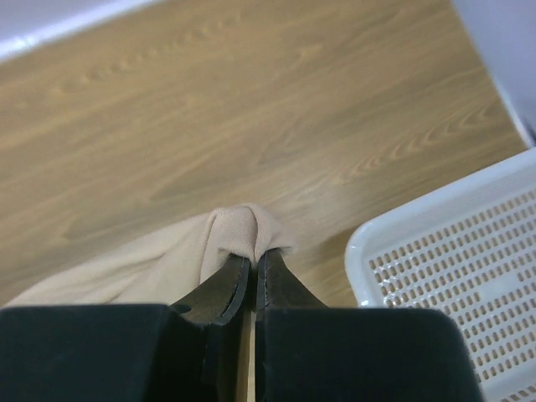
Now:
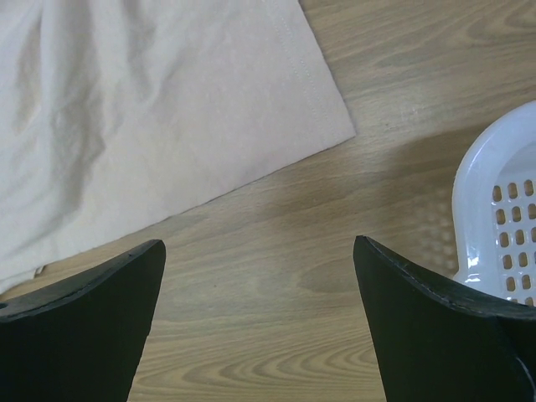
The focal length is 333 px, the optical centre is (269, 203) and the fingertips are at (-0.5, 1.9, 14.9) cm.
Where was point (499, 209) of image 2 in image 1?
[376, 273]
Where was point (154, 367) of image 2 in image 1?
out of view
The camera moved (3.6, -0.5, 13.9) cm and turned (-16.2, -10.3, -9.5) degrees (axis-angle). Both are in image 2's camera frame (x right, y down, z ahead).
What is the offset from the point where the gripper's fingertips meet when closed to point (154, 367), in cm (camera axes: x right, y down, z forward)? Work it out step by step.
In image 1: out of view, so can't triangulate
Depth ≈ 28.9 cm
Right of the camera ≈ -10.1 cm
Down from the camera ≈ 14.4 cm
Offset = (right, down, depth) - fingertips = (-10.1, 14.4, 28.9) - (-0.5, 1.9, 14.9) = (-9.6, 12.5, 14.0) cm
Would the fingertips close on that exact spot? no
